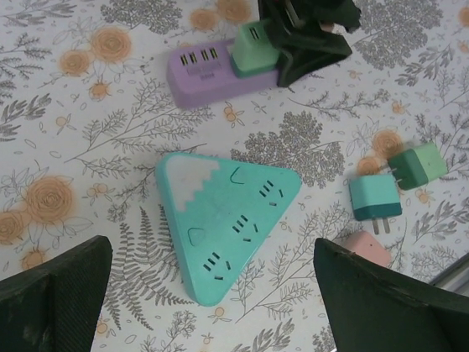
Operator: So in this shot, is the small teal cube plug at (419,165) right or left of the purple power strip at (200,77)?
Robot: right
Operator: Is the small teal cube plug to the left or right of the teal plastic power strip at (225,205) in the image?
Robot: right
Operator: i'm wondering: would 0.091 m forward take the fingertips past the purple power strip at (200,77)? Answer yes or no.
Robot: no
